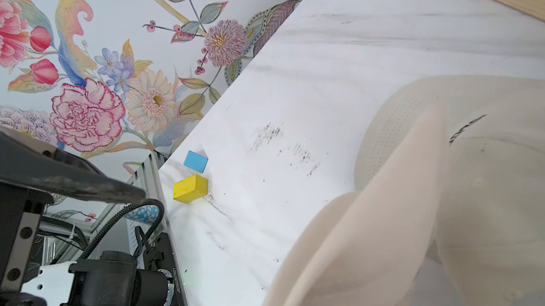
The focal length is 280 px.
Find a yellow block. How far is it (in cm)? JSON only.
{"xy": [189, 188], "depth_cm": 48.0}
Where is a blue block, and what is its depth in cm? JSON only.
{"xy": [195, 161], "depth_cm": 51.9}
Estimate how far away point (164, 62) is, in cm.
54.3
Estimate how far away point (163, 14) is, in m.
0.487
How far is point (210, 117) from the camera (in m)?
0.558
